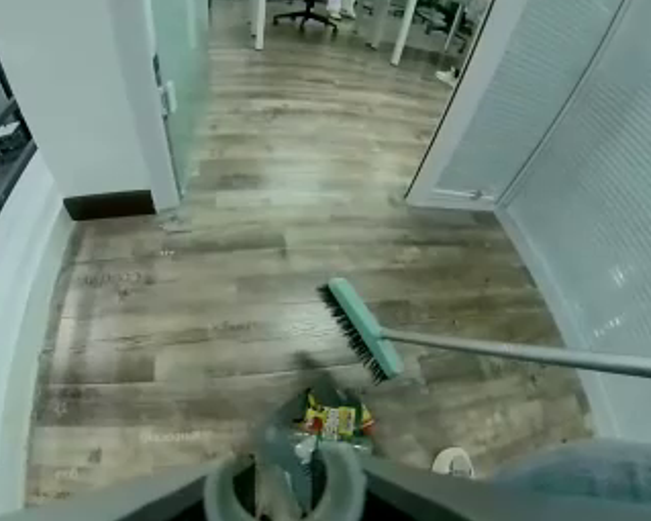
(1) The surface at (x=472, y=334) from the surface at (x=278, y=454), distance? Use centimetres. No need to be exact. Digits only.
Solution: 68
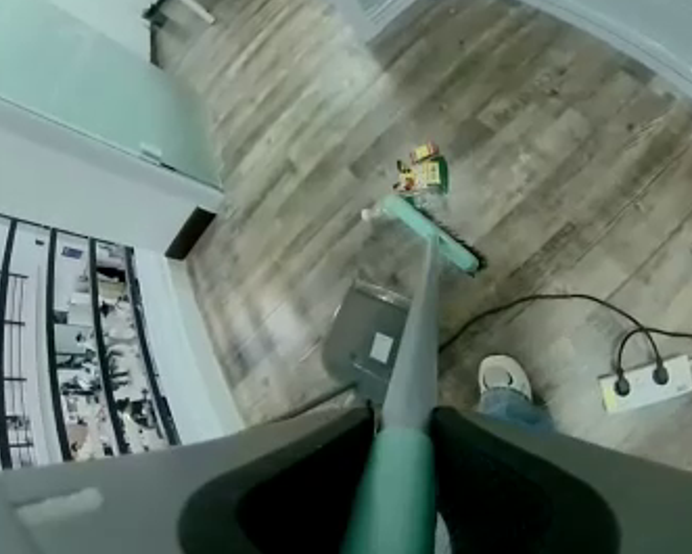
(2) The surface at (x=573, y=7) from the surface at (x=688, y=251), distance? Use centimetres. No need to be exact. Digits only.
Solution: 77
